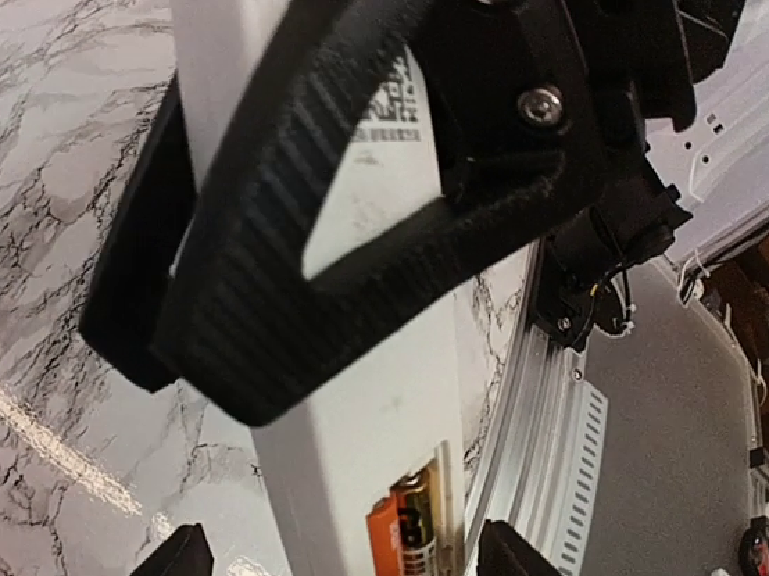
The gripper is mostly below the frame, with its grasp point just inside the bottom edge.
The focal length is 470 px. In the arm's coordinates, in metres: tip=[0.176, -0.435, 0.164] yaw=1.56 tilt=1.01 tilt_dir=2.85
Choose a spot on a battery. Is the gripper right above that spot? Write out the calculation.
Battery: at (414, 490)
Where the gripper would land: (342, 550)
Gap right in the image ≈ 0.004 m
Gap up in the image ≈ 0.010 m
Image right, in the arm's axes = (cos(yaw), sin(yaw)) = (cos(1.56), sin(1.56)) = (0.011, 1.000)
Image up, in the arm's axes = (-sin(yaw), cos(yaw)) = (-1.000, 0.011)
Move = gap right × image right + gap up × image up = 0.004 × (0.011, 1.000) + 0.010 × (-1.000, 0.011) = (-0.010, 0.004) m
Goal = tip + move = (0.176, -0.435) + (-0.010, 0.004) = (0.166, -0.431) m
Distance to move = √((-0.010)² + 0.004²) = 0.011 m
Lined up (within 0.02 m)? 0.011 < 0.02, so yes
